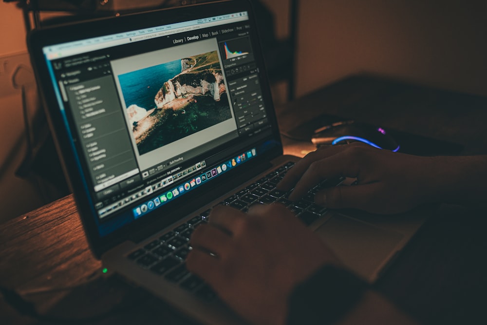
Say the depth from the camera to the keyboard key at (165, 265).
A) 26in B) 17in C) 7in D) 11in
B
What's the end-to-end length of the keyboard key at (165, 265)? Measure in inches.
1in.
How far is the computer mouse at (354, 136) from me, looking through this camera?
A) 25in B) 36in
A
